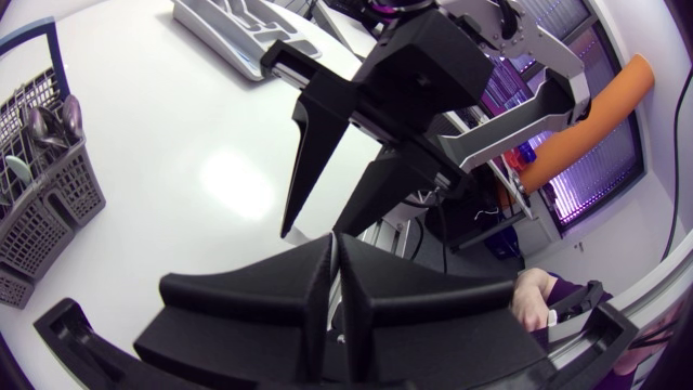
Query: camera to the drawer organizer located at (226, 26) distance pls
[cm]
Result: 45.3 cm
Query: How far is the drawer organizer located at (226, 26) away from pixel (274, 264) in cm?
Result: 59.1 cm
Query: Figure out the depth difference between pixel (323, 16) and the closer pixel (362, 76)
[cm]
Result: 92.3 cm
